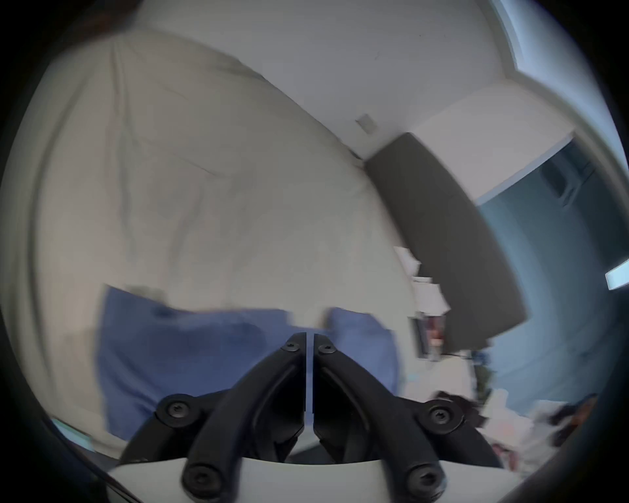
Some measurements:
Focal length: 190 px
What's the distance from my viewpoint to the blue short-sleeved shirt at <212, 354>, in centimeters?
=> 15.0 cm.
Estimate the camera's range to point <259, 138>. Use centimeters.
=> 42.1 cm.
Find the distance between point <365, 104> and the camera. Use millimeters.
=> 1027 mm.
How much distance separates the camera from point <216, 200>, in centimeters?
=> 24.7 cm.
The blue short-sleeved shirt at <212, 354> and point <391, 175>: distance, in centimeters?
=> 140.9 cm.
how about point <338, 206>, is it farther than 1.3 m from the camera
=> No.
